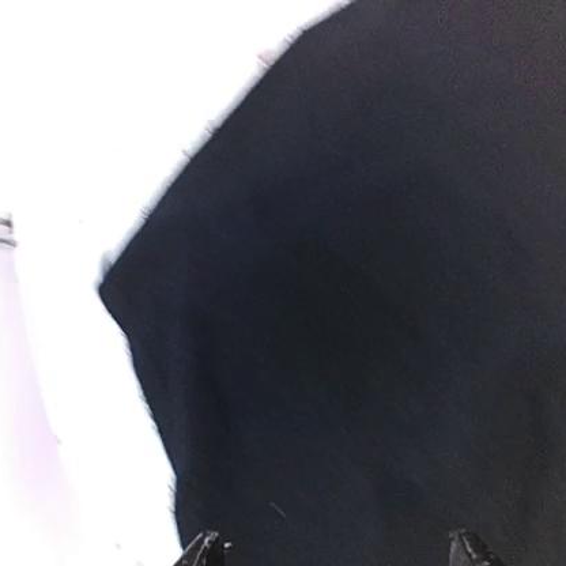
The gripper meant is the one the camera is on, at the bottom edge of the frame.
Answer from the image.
(1) Left or right of the claw is the black fabric at [453, 286]? Reply in plain English.
Solution: Right, I think.
(2) Along the gripper's forward direction, how far do the fingertips have left to the black fabric at [453, 286], in mm? Reply in plain English.
Solution: Roughly 121 millimeters ahead of the tips.
(3) Up or down, and how much, to bring the fingers in line with the black fabric at [453, 286] in the wrist camera picture, in mm? Reply in plain English.
Solution: Looks like 16 millimeters up.
